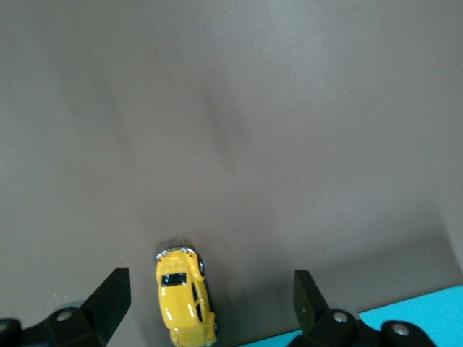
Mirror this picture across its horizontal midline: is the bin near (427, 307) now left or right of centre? right
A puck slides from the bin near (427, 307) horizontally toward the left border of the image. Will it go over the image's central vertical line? yes
